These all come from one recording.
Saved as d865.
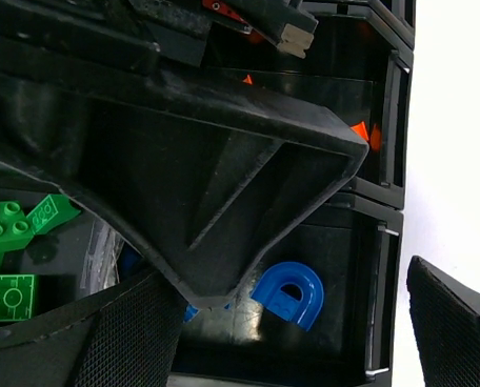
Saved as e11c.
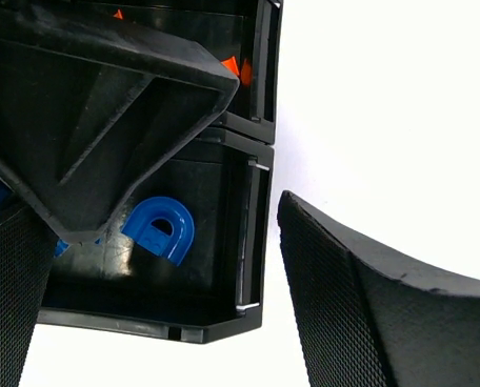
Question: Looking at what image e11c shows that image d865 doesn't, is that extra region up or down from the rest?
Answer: down

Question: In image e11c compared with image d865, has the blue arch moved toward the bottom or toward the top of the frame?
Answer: toward the top

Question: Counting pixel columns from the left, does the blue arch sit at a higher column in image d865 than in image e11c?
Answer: yes

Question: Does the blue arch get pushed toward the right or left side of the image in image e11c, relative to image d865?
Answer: left

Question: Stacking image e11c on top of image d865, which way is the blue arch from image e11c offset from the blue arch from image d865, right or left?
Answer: left

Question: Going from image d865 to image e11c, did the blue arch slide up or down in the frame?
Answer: up

